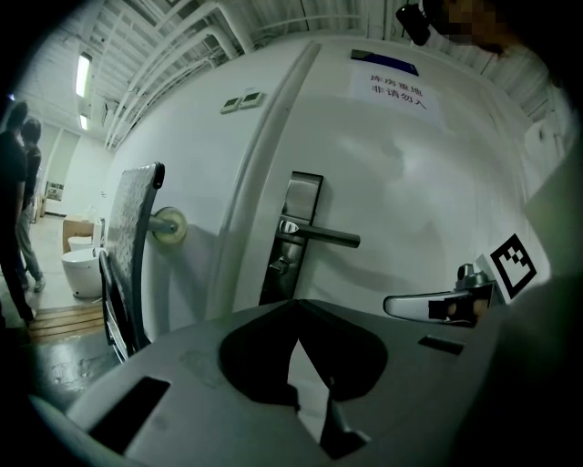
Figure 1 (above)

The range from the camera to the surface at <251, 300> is 29 cm.
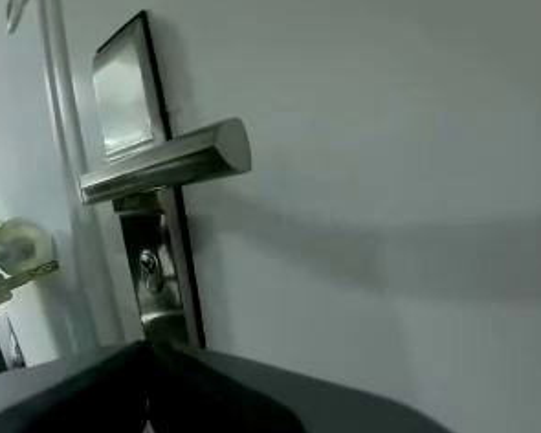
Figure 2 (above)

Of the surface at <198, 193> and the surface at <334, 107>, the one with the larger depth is the surface at <198, 193>.
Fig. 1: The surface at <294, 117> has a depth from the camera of 31 cm.
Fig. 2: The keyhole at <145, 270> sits 21 cm from the camera.
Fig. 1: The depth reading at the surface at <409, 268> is 23 cm.
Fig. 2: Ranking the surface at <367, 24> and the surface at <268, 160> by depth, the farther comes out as the surface at <268, 160>.
